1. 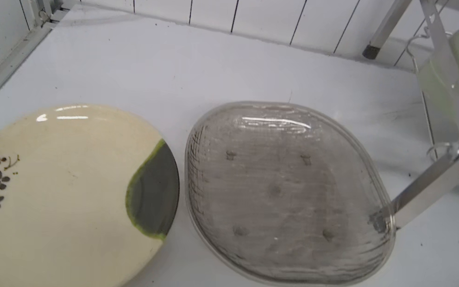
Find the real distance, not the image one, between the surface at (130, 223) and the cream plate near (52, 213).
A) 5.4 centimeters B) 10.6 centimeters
A) 5.4 centimeters
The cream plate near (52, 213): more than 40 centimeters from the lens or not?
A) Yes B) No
B) No
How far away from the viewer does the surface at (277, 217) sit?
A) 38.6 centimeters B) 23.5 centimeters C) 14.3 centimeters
B) 23.5 centimeters
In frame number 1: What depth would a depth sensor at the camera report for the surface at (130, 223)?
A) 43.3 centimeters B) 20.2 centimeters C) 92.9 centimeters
B) 20.2 centimeters
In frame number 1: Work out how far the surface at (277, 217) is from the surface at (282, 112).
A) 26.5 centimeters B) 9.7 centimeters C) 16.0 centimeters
B) 9.7 centimeters
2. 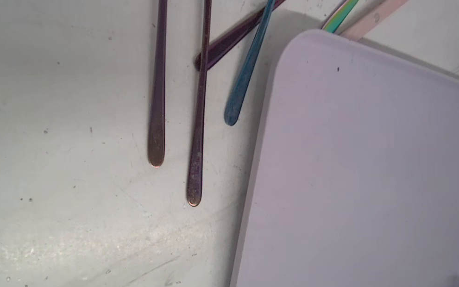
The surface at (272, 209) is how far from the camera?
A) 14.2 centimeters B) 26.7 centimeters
B) 26.7 centimeters
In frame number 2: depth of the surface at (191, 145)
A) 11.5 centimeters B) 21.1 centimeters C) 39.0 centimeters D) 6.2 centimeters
B) 21.1 centimeters
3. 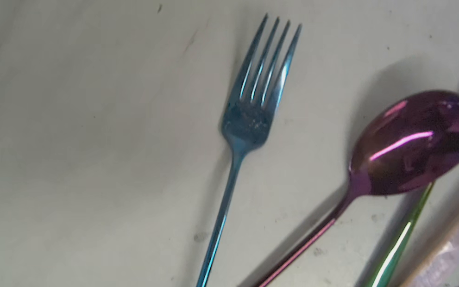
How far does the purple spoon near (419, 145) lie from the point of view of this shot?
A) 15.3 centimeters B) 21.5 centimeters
A) 15.3 centimeters
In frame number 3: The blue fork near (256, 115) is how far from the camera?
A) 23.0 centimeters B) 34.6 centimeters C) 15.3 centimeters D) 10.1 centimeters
C) 15.3 centimeters
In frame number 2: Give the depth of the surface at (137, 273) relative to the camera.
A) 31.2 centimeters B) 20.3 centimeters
B) 20.3 centimeters
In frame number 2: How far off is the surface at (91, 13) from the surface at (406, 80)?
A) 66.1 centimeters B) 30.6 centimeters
B) 30.6 centimeters
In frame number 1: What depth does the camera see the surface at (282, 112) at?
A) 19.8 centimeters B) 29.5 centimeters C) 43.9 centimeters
B) 29.5 centimeters
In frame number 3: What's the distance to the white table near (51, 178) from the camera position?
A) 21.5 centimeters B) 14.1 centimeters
B) 14.1 centimeters
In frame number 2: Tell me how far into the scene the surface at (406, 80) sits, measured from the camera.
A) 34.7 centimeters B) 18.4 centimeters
A) 34.7 centimeters
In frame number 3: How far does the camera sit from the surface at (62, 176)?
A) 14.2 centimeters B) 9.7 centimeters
A) 14.2 centimeters
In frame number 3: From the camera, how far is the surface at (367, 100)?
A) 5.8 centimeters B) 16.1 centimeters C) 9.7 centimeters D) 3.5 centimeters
B) 16.1 centimeters
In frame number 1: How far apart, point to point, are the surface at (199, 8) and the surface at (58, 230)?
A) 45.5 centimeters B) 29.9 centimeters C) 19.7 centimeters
B) 29.9 centimeters
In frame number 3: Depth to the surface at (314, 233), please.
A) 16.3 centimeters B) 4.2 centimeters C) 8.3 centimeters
A) 16.3 centimeters
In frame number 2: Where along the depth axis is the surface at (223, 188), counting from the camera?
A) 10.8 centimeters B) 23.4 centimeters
B) 23.4 centimeters
